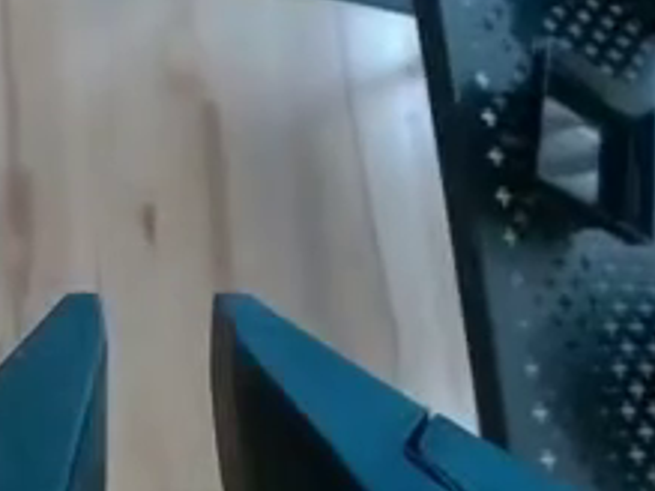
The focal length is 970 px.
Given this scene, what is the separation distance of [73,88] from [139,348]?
0.423 feet

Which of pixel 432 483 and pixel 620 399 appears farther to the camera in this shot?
pixel 620 399

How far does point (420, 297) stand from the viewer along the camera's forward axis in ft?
1.872

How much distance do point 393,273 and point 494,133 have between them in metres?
0.174

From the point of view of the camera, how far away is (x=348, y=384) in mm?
85

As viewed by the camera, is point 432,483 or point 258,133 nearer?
point 432,483

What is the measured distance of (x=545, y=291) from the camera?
1.300 ft

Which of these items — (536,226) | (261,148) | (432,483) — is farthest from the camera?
(261,148)

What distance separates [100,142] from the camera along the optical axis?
18.16 inches

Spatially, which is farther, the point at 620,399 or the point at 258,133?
the point at 258,133

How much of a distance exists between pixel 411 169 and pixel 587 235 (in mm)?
183

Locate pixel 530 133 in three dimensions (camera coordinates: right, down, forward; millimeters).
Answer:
(75, -44, 404)

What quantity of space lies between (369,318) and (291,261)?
0.055 metres

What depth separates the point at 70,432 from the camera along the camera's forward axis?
0.071 meters

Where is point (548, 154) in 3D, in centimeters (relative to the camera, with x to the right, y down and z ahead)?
(8.0, -3.5, 39.8)

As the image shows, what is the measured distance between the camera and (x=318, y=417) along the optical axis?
78mm

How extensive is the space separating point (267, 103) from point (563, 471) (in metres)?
0.248

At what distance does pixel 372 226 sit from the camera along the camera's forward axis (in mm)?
561

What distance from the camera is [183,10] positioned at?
1.684ft

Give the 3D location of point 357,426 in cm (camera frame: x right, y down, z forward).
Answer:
(0.2, 1.4, 7.7)

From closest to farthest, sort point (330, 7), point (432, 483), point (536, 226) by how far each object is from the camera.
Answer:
1. point (432, 483)
2. point (536, 226)
3. point (330, 7)

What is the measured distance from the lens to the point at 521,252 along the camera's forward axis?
15.47 inches

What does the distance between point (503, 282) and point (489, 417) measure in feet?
0.160
